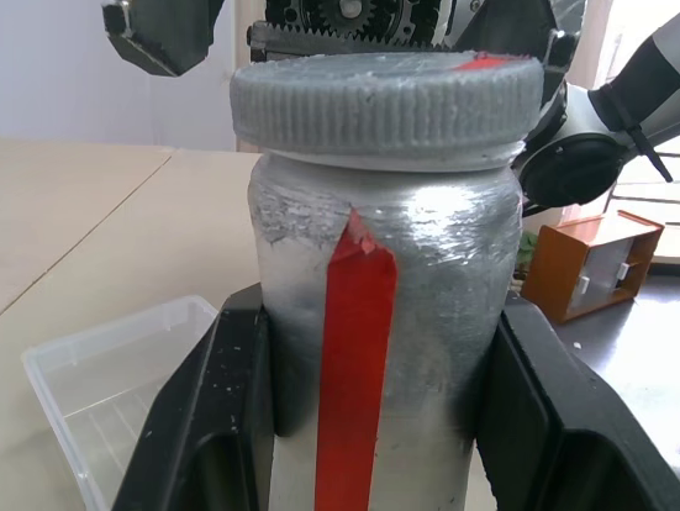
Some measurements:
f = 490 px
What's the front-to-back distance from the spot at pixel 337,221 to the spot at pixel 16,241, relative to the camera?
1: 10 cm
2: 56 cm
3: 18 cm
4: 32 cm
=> 4
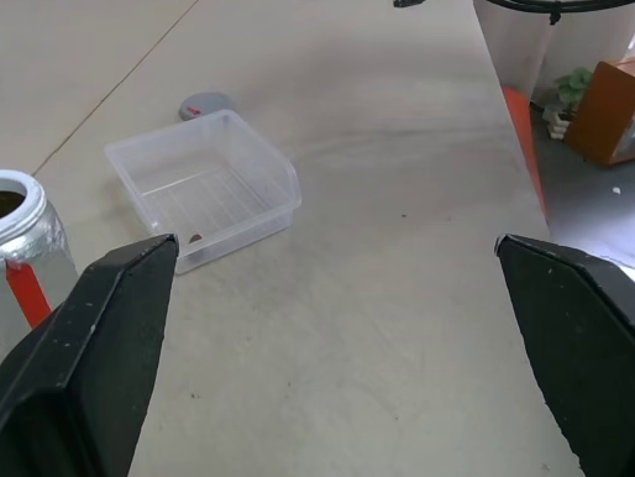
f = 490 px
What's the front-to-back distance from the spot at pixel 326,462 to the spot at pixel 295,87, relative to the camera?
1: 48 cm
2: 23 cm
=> 2
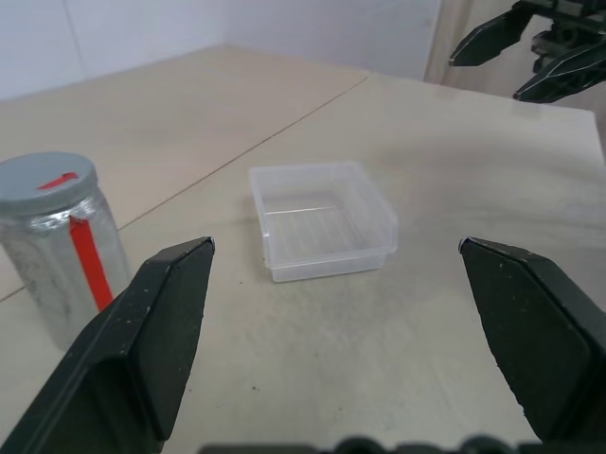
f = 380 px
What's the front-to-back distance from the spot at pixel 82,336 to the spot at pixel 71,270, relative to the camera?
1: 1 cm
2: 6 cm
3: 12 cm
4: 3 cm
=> 3
